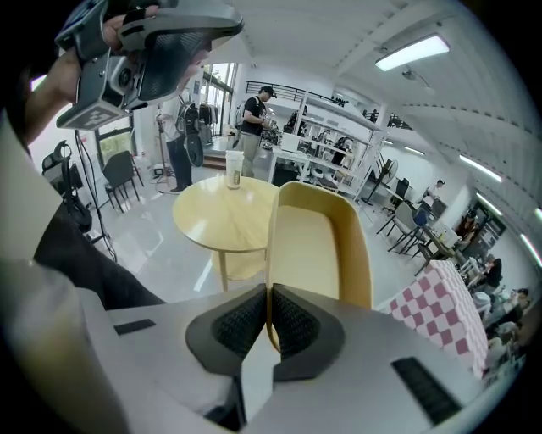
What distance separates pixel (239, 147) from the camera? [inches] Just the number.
78.5
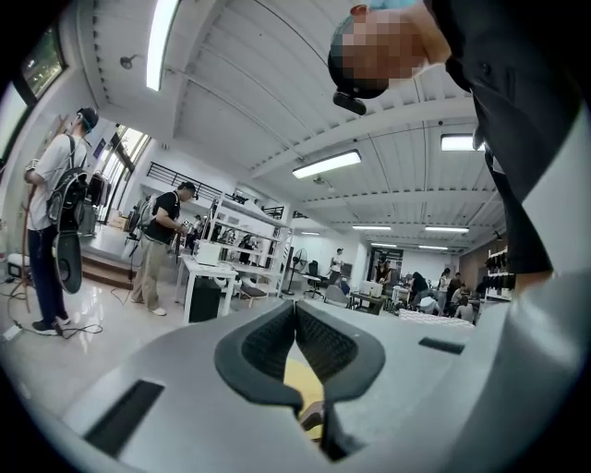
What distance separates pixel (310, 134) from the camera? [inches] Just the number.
73.3
